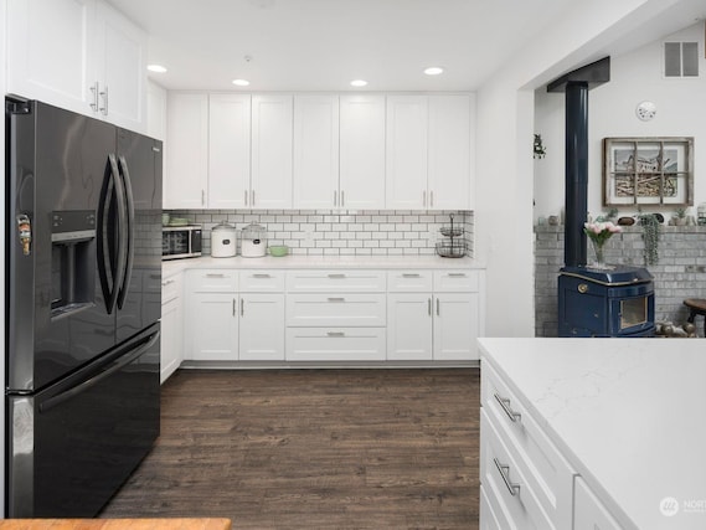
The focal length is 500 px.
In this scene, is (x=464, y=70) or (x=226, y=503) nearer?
(x=226, y=503)

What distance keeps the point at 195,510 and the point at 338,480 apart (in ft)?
2.19

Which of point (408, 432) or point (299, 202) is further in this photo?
point (299, 202)

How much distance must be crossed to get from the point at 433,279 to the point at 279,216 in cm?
166

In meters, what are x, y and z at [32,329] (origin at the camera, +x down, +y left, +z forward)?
(0.21, 1.06, 1.68)

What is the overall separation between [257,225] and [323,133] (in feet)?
3.54

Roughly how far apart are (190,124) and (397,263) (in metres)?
2.21

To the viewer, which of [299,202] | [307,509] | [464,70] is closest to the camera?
[307,509]

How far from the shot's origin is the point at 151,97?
4.12m

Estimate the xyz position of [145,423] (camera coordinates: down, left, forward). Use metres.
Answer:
(0.83, 1.08, 2.63)

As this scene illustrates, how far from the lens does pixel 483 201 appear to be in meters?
4.30

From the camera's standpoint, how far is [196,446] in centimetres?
283

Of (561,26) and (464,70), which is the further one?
(464,70)

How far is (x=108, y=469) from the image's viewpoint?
86.9 inches

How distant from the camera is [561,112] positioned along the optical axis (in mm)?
4323

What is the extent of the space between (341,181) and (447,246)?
48.4 inches

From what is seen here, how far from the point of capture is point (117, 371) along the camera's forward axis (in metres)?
2.26

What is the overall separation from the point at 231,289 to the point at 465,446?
2.29 meters

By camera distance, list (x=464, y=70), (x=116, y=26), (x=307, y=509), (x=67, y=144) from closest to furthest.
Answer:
(x=67, y=144) → (x=307, y=509) → (x=116, y=26) → (x=464, y=70)

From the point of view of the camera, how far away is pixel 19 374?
5.50 ft

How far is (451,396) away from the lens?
143 inches

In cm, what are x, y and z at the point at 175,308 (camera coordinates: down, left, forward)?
(34, 139, 394)

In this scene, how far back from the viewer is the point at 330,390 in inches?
149
